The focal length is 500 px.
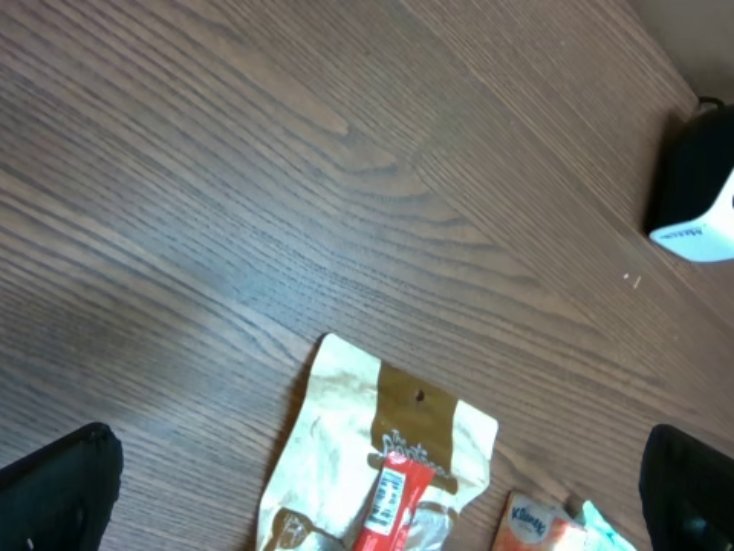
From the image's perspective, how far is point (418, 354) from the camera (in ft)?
1.051

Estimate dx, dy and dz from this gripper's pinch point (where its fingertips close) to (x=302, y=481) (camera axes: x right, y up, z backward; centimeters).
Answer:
(-3.6, -7.7, -17.3)

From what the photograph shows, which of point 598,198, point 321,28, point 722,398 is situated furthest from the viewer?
point 722,398

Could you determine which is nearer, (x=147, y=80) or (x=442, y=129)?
(x=147, y=80)

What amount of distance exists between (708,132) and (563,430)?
270mm

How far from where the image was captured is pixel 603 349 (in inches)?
16.00

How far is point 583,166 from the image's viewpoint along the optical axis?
391mm

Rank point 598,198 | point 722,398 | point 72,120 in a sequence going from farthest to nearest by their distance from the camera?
point 722,398 → point 598,198 → point 72,120

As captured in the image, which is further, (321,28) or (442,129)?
(442,129)

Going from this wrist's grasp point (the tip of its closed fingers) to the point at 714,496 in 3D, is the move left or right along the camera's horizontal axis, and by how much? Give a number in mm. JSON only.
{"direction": "right", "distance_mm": 47}

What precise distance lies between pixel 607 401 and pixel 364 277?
253 mm

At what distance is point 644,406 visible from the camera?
43.5cm

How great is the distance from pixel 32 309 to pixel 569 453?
374 mm

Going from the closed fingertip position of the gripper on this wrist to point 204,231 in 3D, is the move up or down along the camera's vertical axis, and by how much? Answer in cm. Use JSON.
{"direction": "up", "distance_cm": 5.6}

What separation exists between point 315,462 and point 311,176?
15.8 centimetres

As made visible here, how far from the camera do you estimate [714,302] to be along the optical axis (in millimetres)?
485

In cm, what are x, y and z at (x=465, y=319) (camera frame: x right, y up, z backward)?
(6.7, -3.0, -33.8)

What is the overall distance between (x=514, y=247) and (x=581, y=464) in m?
0.190

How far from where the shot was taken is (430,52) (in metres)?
0.321

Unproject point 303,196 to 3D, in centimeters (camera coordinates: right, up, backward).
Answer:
(-3.6, 4.5, -28.2)

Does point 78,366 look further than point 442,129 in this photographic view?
No

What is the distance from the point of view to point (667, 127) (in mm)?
443

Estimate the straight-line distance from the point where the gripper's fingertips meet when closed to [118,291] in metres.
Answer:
0.189

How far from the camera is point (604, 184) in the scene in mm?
404

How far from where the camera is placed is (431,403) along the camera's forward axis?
1.051 feet

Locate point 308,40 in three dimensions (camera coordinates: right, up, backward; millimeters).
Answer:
(-33, 134, -282)
